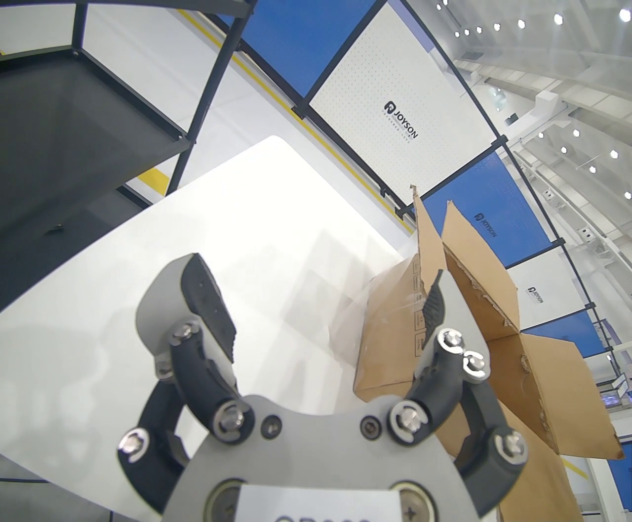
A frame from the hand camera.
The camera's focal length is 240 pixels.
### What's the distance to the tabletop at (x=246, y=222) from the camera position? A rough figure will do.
0.4 metres

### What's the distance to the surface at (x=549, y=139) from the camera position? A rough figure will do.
4.7 metres

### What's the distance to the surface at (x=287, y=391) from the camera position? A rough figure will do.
0.3 metres

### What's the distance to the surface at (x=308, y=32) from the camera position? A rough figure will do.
1.7 metres

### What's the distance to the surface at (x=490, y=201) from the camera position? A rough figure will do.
2.3 metres

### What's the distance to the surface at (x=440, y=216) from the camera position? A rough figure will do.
2.6 metres

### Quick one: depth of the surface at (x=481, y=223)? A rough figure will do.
2.5 metres

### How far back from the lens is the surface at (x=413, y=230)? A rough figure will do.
2.7 metres

